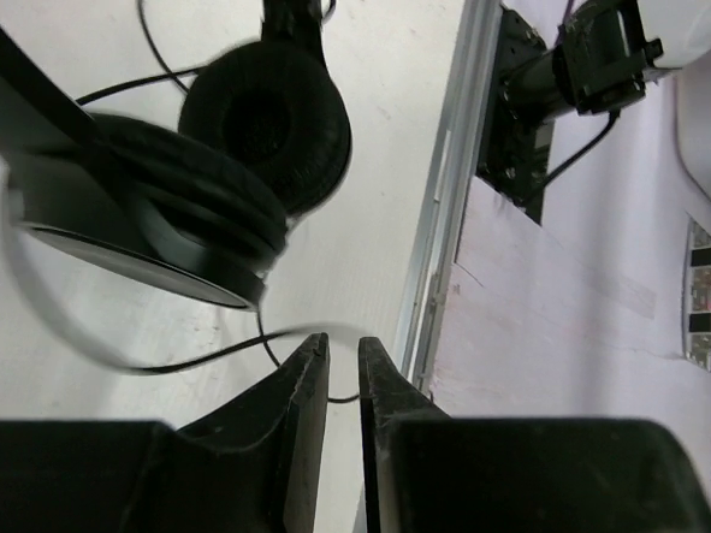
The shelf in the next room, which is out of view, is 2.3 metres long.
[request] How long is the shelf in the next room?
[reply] The shelf in the next room is 2.3 metres long.
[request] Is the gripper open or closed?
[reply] Slightly open
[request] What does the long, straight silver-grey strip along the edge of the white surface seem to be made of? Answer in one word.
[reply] Metal
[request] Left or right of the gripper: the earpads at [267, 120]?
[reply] left
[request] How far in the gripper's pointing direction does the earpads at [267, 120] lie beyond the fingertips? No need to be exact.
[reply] 0.08 meters
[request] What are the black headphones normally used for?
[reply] Listening to audio
